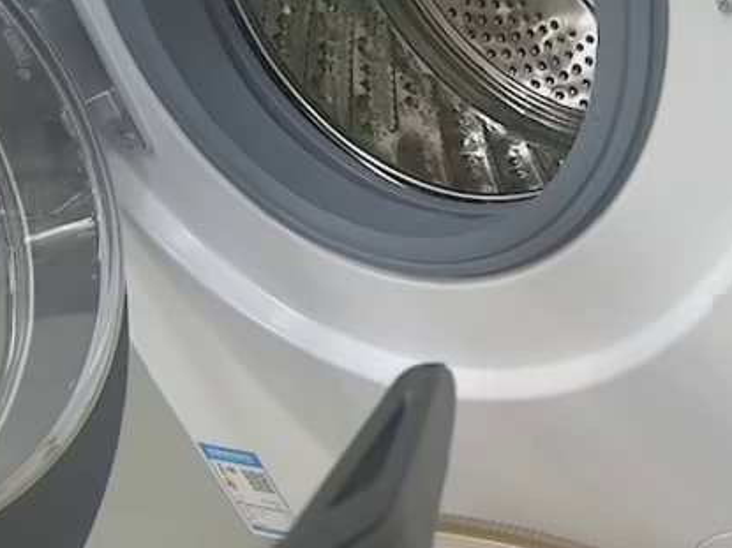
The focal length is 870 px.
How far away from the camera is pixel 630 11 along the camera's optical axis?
371 millimetres

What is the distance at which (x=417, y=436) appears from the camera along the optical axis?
9.5 centimetres

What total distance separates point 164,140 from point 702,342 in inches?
14.30

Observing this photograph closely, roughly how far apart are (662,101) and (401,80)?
1.514 ft

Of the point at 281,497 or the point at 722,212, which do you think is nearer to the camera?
the point at 722,212

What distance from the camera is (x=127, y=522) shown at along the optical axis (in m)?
0.949

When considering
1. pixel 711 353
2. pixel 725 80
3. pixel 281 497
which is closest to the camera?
pixel 725 80

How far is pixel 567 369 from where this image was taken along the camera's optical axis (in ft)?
1.646

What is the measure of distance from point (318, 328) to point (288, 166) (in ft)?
0.362

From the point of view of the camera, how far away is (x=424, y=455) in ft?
0.310

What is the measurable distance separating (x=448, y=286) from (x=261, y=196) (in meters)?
0.134

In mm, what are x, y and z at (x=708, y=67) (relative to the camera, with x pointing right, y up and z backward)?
(148, 93, -366)

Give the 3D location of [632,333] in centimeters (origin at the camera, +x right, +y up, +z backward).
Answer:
(14.5, -3.3, -46.5)

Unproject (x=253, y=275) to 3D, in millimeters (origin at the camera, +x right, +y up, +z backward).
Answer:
(-74, -2, -627)

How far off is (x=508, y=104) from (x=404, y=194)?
12.36 inches

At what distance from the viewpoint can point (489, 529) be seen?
55.5 cm

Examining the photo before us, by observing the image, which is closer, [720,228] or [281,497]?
[720,228]

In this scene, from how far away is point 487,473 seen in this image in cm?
58.3

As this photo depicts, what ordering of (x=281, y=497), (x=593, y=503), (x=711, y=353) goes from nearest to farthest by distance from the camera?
(x=711, y=353)
(x=593, y=503)
(x=281, y=497)

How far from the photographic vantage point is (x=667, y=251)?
0.427 meters

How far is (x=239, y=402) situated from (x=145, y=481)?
1.184ft

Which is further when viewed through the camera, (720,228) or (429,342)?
(429,342)

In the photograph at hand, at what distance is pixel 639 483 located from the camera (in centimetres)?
50.6
